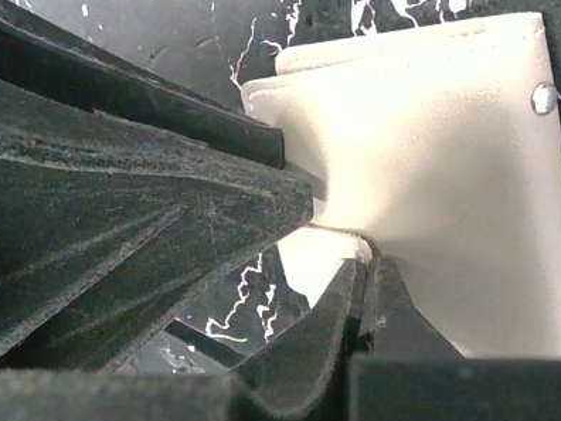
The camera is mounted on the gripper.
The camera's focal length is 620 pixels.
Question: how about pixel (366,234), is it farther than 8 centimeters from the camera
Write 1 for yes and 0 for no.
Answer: 1

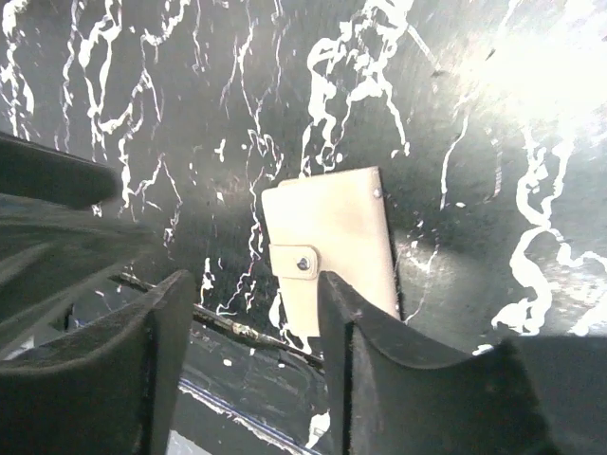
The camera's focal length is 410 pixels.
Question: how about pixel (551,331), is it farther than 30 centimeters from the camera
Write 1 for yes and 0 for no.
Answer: 0

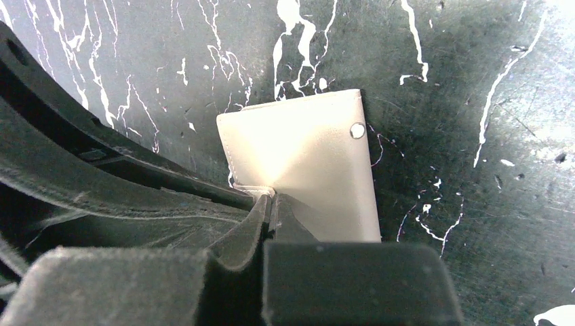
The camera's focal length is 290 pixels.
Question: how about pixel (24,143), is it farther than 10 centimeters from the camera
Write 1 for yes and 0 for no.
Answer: 0

